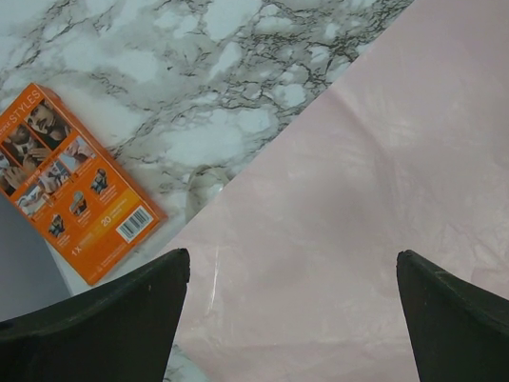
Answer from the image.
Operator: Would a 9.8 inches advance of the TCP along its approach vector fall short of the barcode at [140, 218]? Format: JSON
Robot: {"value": false}
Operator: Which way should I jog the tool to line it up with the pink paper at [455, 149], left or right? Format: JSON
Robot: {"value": "right"}
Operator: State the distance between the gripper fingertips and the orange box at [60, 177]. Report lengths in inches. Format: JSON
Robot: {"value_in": 12.1}
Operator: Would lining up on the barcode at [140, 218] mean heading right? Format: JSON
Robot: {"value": false}
